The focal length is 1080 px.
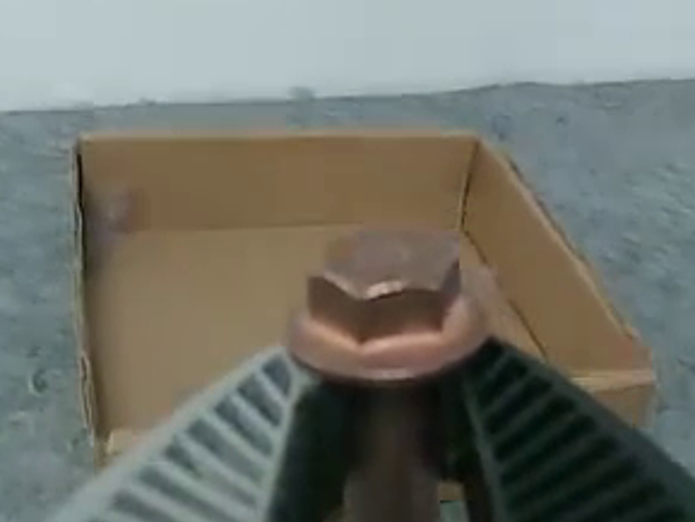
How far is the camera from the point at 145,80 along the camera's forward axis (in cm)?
50.1

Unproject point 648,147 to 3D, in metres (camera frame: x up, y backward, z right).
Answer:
(0.051, -0.478, 0.136)

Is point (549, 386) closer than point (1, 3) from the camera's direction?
Yes

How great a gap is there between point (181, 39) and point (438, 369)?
1.347ft

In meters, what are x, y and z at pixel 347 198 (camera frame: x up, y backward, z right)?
(0.024, -0.417, 0.000)

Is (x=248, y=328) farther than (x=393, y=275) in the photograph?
Yes

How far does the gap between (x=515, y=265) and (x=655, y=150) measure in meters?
0.123

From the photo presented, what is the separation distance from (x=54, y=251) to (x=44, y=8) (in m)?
0.128

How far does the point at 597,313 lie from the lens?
347 mm

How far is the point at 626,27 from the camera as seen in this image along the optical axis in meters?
0.579

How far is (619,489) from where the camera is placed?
0.299 ft

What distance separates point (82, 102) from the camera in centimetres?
49.6

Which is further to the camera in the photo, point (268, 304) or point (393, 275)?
point (268, 304)

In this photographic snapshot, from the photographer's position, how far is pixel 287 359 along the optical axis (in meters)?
0.113

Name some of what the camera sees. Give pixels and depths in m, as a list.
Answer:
- copper bolt [388, 311]: 0.109 m

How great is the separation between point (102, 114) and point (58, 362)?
0.529 ft

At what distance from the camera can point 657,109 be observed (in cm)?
51.0

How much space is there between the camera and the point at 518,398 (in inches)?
4.13
